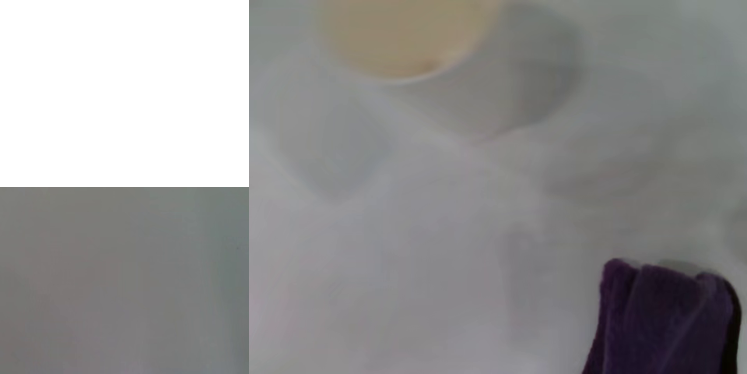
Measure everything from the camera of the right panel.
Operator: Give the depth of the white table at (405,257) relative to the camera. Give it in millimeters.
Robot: 349 millimeters
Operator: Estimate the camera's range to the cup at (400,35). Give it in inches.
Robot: 14.1 inches
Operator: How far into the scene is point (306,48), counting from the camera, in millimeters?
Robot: 401 millimeters
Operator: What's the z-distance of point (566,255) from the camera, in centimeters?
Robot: 33.4 centimeters
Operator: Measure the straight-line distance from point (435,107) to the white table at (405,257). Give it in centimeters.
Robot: 11.9 centimeters
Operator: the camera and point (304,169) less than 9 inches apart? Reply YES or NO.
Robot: NO
